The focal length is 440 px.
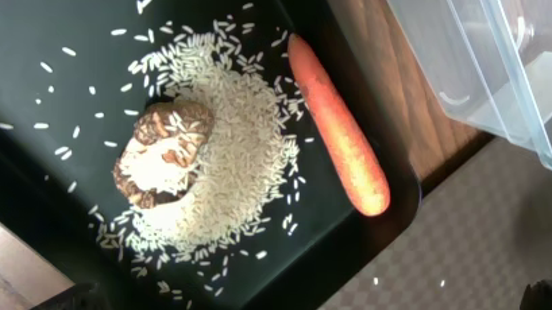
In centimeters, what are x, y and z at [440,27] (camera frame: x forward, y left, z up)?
(25.8, -10.1, 7.8)

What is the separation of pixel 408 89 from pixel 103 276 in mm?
237

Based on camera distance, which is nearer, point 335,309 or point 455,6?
point 455,6

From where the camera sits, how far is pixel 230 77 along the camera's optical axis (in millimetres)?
262

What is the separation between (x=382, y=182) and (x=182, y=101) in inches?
5.58

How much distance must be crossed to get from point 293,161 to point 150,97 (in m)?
0.100

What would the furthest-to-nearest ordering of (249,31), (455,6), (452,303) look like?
1. (452,303)
2. (249,31)
3. (455,6)

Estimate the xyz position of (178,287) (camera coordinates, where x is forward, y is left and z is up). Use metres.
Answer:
(0.290, 0.062, -0.085)

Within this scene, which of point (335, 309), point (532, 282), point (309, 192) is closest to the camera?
point (309, 192)

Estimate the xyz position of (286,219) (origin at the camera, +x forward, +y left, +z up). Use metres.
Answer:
(0.307, -0.008, -0.045)

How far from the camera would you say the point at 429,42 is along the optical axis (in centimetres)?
28.2

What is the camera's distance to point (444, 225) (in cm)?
37.3

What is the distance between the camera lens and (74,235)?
25.5 centimetres

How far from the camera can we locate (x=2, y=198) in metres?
0.219

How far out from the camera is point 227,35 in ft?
0.838

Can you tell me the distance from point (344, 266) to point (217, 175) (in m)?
0.113

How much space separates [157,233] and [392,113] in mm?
181

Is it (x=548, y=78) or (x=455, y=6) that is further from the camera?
(x=548, y=78)

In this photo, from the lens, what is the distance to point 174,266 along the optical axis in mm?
284

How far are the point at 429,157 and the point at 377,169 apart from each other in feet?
0.256

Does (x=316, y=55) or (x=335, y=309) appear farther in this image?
(x=335, y=309)

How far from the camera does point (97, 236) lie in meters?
0.260

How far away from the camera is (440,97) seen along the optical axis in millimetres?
325
